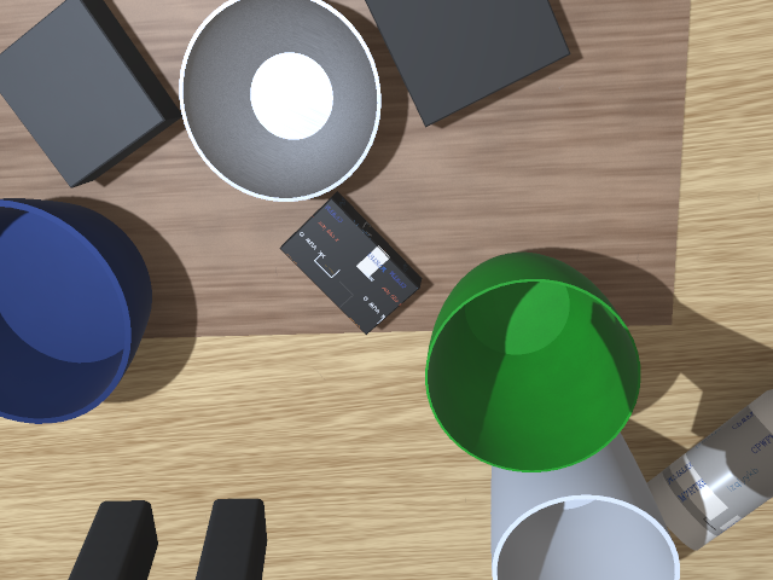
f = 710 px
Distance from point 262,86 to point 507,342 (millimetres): 202
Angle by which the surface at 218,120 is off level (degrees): 42
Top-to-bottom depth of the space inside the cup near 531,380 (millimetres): 98
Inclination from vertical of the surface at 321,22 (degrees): 44
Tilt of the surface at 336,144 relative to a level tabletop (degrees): 37
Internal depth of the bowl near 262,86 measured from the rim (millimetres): 28
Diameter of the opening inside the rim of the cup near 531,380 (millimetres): 93
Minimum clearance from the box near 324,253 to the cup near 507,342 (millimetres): 20
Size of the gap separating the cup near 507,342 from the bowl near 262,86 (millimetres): 79
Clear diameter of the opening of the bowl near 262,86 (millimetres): 101
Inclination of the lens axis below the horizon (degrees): 71
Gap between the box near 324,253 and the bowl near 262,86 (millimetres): 9
